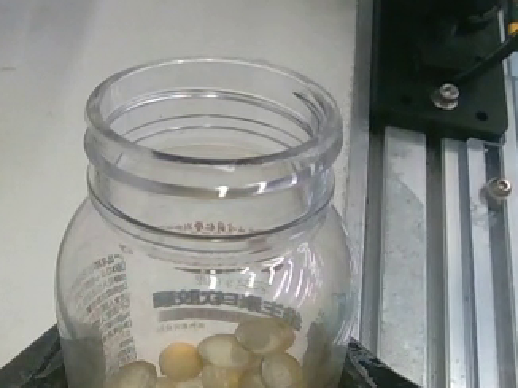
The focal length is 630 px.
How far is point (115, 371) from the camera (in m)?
0.10
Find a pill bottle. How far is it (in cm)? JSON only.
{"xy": [205, 269], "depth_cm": 8.6}
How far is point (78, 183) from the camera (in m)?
0.27
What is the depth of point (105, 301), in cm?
9.3
